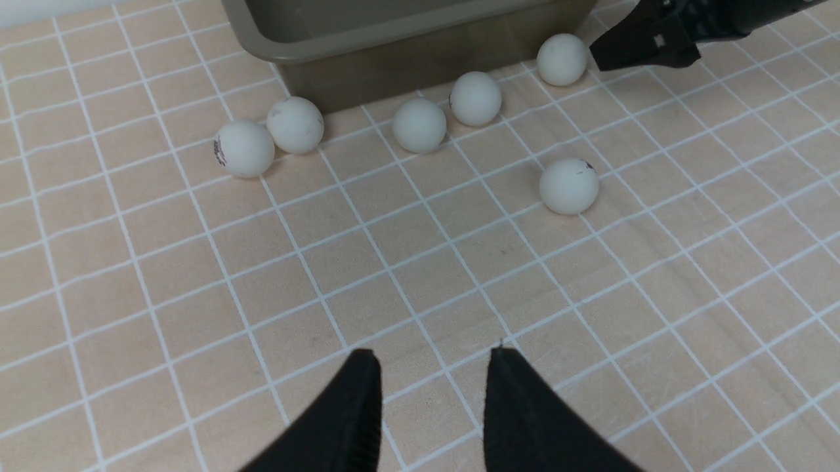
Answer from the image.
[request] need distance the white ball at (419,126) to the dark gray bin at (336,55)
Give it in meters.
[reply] Straight line: 0.078 m.
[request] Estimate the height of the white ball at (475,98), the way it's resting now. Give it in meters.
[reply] Its top is 0.037 m up.
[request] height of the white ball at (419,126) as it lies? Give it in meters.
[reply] Its top is 0.037 m up.
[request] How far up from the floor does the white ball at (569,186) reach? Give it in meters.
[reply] It stands 0.038 m high.
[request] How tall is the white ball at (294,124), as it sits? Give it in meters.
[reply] It's 0.039 m tall.
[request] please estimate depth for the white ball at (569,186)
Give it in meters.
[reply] Maybe 0.396 m.
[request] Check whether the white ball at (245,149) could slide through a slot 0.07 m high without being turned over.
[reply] Yes.
